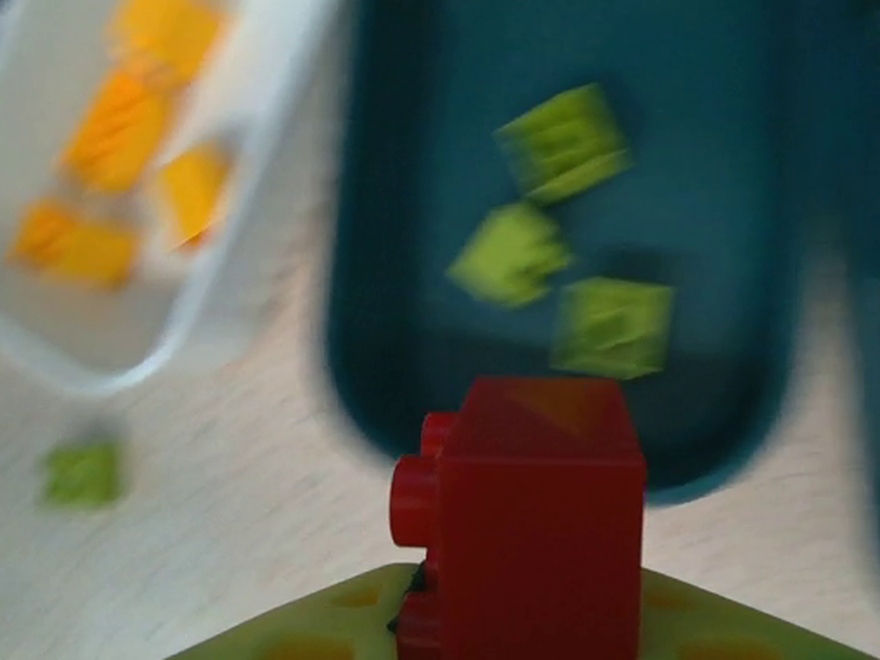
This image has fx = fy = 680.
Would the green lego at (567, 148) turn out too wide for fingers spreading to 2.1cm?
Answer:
yes
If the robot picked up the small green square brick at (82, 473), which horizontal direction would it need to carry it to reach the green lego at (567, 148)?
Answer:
right
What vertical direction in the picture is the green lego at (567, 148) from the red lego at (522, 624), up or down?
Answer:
up
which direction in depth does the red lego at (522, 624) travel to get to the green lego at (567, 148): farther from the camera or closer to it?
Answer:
farther
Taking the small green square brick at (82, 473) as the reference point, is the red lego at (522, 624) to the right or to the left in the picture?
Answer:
right
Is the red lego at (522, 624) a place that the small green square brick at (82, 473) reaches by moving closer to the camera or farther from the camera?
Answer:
closer
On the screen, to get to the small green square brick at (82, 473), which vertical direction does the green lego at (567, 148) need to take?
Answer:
down
